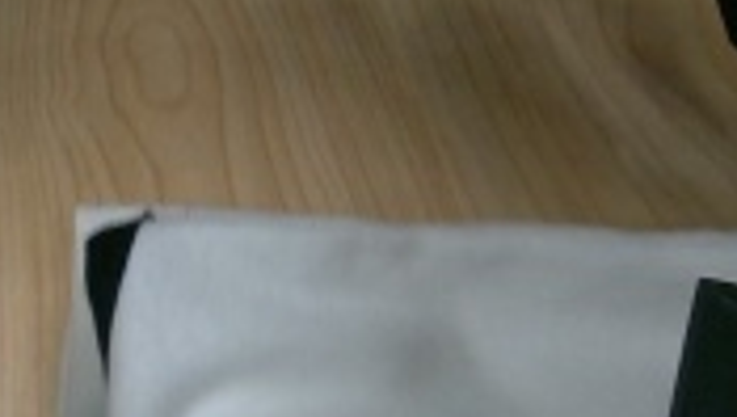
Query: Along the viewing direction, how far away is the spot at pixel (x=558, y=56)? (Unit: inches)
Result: About 8in
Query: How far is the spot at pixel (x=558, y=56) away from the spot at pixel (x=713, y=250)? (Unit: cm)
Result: About 5cm
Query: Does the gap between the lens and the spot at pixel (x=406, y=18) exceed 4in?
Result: Yes
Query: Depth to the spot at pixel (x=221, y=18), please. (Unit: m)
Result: About 0.19m
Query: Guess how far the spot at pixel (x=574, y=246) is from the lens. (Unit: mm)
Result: About 158mm
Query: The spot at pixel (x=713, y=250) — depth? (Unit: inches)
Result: About 6in
